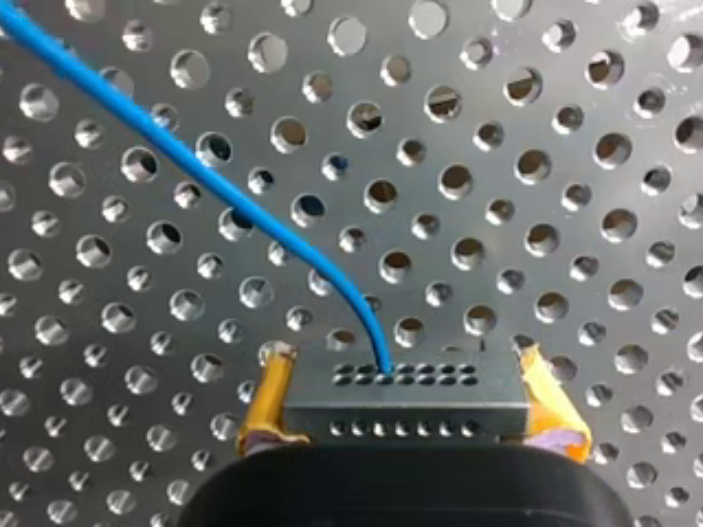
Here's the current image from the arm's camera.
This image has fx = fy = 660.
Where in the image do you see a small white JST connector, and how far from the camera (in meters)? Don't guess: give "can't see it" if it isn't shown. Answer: can't see it
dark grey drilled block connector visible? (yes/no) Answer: Yes
